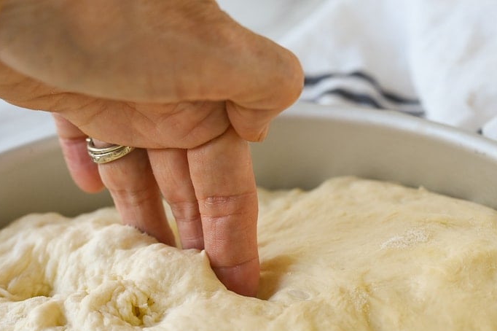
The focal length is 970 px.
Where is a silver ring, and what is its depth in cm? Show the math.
Location: (106, 152)
Edge pixels: (87, 152), (134, 149)
Size in pixels = √((134 - 87)² + (152 - 149)²) = 47 px
True size ≈ 1.9 cm
Depth = focal length · true size / size in pixels = 970 · 1.9 / 47 = 39.2 cm
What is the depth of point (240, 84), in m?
0.33
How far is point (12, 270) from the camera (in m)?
0.39
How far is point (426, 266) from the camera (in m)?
0.36
